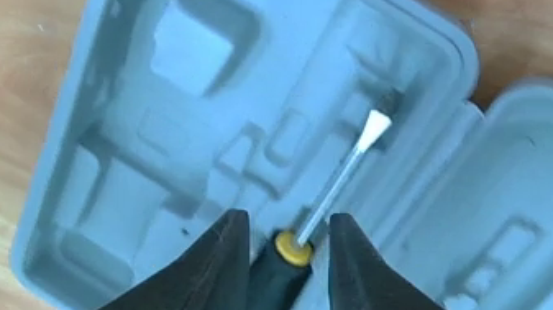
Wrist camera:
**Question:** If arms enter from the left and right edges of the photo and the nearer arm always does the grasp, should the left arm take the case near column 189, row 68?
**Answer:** yes

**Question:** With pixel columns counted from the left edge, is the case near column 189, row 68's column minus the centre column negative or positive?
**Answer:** negative

